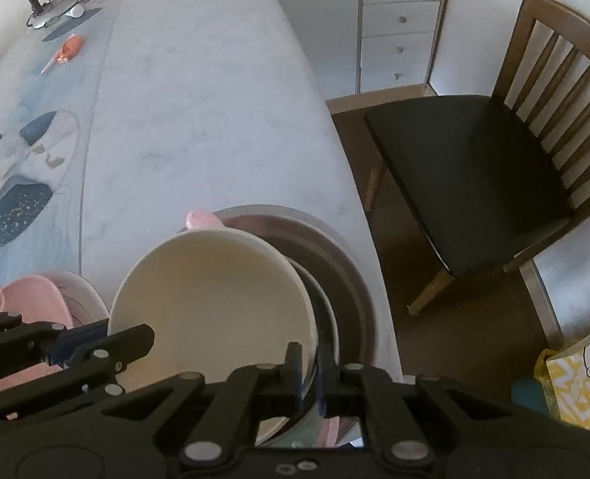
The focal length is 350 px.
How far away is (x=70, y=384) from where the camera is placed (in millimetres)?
102

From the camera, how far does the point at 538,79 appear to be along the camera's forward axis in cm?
62.8

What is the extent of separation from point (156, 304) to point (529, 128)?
92.0cm

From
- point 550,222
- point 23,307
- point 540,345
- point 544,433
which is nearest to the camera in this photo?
point 544,433

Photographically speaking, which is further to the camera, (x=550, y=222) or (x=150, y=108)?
(x=550, y=222)

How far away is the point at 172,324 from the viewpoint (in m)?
0.18

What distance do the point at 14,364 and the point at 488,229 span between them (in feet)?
2.34

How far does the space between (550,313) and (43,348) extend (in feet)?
3.90

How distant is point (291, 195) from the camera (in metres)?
0.33

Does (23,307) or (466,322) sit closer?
(23,307)

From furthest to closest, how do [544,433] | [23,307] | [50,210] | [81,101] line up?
[81,101] → [50,210] → [23,307] → [544,433]

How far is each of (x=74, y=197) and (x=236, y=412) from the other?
40.2 cm

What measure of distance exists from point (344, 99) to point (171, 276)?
1.25 m

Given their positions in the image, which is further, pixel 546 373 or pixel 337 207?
pixel 546 373

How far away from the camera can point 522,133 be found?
708 millimetres

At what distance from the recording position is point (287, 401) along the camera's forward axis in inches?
3.48

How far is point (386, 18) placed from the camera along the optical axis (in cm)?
94.8

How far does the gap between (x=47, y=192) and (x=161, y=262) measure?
0.34 meters

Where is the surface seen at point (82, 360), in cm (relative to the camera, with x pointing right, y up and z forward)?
(-9.2, -4.9, 12.3)

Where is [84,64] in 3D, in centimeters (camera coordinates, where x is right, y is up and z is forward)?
(-38.8, 33.0, 50.1)

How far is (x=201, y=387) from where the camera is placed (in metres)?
0.09

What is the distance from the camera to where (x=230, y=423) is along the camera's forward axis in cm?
6.4

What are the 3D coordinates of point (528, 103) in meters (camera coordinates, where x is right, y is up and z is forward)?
(0.580, 0.359, 0.695)
